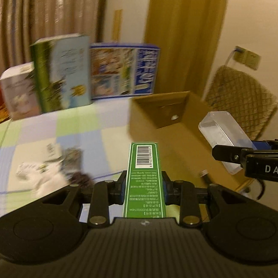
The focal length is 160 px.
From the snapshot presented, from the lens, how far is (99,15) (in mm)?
1030

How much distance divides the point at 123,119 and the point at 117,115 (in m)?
0.035

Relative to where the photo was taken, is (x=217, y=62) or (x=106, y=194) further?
(x=217, y=62)

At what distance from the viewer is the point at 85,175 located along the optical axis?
0.329 m

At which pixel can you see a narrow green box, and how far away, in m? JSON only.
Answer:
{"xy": [144, 177], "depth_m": 0.125}

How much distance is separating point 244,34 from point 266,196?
3.067 ft

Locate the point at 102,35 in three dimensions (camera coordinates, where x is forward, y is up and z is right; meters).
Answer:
(1.174, 0.906, -0.335)

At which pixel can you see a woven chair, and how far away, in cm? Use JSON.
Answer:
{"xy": [241, 100], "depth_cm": 69.5}

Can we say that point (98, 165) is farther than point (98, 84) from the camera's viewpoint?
No

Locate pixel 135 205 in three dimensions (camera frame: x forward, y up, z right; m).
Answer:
(0.101, -0.045, -0.003)

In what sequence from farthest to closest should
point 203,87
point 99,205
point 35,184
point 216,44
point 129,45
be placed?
point 203,87, point 216,44, point 129,45, point 35,184, point 99,205

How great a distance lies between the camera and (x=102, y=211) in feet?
0.226

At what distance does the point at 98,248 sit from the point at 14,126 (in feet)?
1.988

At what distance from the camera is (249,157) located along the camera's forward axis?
0.129 metres

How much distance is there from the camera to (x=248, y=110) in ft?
2.159

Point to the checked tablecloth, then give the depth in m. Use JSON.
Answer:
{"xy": [31, 139], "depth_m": 0.427}

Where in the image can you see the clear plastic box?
(223,137)

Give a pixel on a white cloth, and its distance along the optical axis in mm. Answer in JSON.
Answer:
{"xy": [48, 182], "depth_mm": 289}

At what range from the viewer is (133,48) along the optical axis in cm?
53.8

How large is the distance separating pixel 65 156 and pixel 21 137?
0.706 ft

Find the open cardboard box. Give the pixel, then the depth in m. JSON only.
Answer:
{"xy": [170, 120], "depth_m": 0.535}

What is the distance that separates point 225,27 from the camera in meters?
0.677

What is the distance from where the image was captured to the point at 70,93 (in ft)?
1.732
